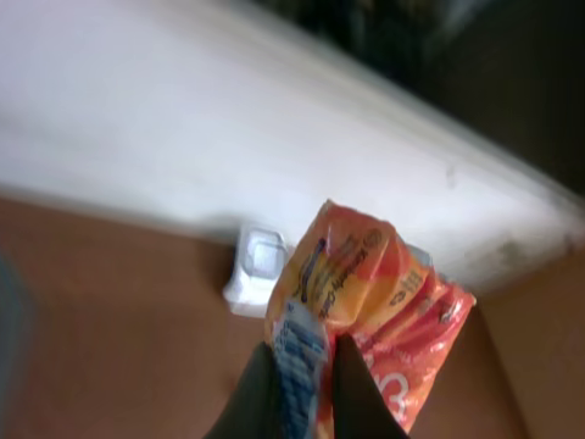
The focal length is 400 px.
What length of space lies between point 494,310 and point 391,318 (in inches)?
47.15

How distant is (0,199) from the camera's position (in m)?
0.582

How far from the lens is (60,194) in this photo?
0.617 m

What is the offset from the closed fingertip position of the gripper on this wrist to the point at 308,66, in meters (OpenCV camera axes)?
(0.017, -0.218, 0.380)

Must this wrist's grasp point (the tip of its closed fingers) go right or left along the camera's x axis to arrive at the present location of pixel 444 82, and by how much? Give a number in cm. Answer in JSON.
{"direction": "right", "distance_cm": 20.7}

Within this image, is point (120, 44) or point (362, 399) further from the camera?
point (120, 44)

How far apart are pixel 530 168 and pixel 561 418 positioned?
0.670m

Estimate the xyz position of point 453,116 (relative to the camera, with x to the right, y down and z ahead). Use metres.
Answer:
(0.244, -0.155, 0.586)

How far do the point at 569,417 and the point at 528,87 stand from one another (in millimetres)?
836

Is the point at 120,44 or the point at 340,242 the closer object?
the point at 340,242

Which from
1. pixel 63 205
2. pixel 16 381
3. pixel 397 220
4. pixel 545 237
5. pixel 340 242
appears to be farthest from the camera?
pixel 545 237

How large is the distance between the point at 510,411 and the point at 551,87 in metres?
0.826

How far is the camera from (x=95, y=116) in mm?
507

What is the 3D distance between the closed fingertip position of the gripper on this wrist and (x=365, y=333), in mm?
16

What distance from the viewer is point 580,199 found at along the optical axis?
2.619 feet

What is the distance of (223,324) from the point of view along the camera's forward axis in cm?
67.0

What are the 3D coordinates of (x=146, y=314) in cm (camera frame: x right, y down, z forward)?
(-22.0, 14.3, 60.9)

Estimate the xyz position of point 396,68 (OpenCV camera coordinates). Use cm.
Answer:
(13.9, -20.1, 52.1)

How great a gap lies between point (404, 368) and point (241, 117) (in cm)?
47.2

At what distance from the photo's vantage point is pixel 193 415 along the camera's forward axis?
22.34 inches

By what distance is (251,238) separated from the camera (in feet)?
2.271

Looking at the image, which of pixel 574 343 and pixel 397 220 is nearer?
pixel 397 220

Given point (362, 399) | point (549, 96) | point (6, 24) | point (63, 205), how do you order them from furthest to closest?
point (63, 205)
point (549, 96)
point (6, 24)
point (362, 399)

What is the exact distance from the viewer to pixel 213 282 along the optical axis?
0.704 meters

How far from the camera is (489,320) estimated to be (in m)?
1.135

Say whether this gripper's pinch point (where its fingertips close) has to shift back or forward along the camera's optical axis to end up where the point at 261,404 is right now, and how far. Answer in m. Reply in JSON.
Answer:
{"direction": "back", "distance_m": 0.031}

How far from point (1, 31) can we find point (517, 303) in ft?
3.970
